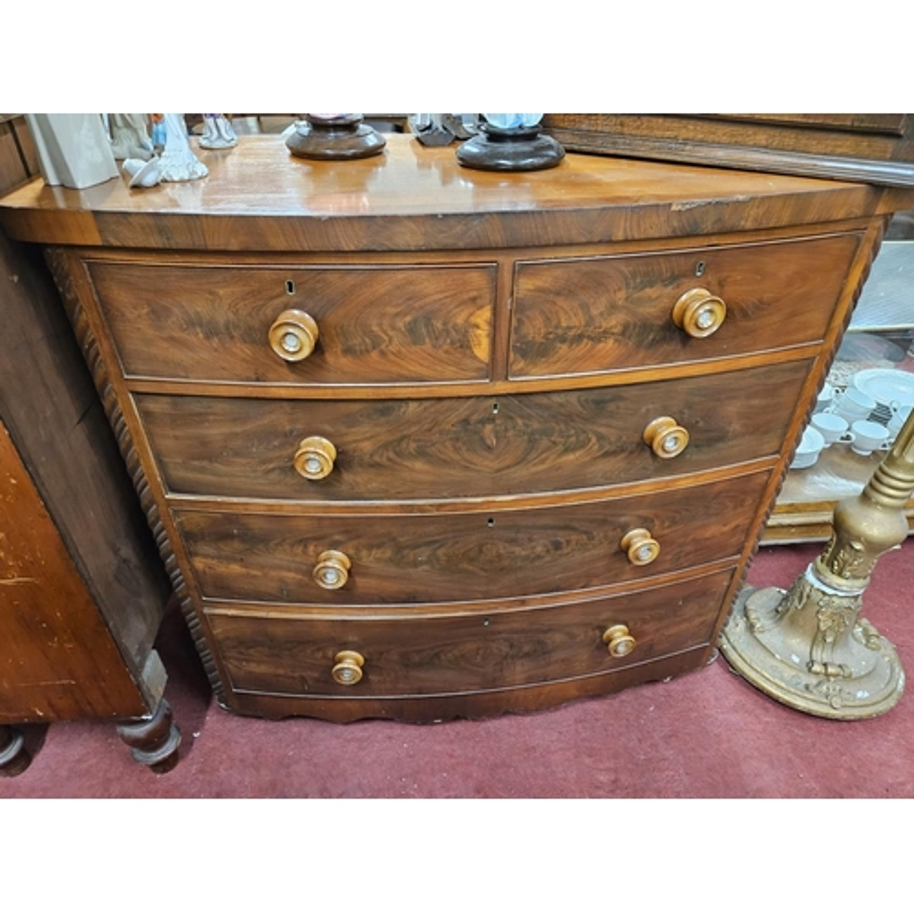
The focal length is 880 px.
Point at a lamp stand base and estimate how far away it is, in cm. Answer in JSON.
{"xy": [812, 651], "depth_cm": 179.0}
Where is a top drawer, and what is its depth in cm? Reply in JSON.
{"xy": [262, 313], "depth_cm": 117.6}
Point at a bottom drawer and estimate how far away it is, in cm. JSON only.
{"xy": [463, 644], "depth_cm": 156.0}
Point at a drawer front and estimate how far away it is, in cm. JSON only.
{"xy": [465, 439], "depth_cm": 129.9}
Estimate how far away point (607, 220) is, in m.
1.13
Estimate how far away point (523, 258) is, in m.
1.16
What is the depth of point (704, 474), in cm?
142.0
